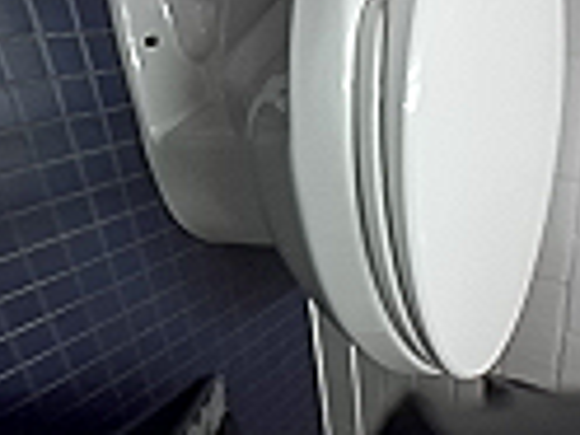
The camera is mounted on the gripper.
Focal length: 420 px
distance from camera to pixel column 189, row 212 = 640 millimetres.
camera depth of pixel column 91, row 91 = 546 millimetres.
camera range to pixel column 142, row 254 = 638 millimetres.
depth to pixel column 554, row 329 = 625 millimetres.
